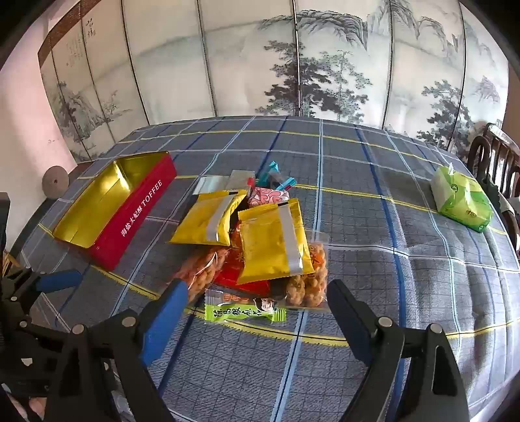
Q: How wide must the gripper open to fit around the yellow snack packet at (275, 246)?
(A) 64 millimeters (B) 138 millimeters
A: A
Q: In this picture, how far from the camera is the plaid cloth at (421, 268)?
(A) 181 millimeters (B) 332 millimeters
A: A
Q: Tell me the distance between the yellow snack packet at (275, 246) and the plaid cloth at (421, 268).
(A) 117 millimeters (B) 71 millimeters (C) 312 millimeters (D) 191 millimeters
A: D
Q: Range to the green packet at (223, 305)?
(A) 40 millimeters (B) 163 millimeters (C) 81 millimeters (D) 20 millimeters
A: B
